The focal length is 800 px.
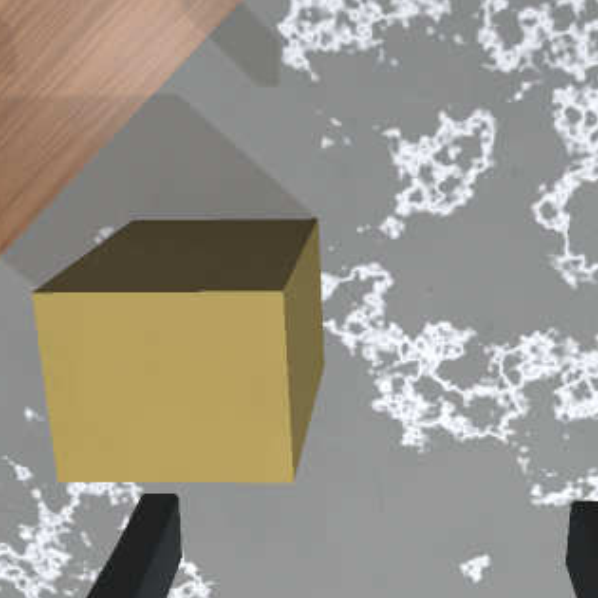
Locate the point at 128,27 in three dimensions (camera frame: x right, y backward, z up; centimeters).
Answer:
(-5.6, -26.1, 8.9)

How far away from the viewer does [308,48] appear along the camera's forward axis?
10.05 inches

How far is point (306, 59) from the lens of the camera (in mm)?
257

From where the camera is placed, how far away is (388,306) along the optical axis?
0.282 metres

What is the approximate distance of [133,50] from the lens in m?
0.263

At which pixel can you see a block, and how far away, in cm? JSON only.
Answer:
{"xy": [185, 352], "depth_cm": 21.4}

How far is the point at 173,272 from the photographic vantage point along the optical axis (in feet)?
0.738

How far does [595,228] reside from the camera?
26.2cm

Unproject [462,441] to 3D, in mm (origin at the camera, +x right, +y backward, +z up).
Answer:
(60, -296, -52)

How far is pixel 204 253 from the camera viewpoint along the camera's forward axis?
0.791ft

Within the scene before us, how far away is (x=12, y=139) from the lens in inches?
11.02
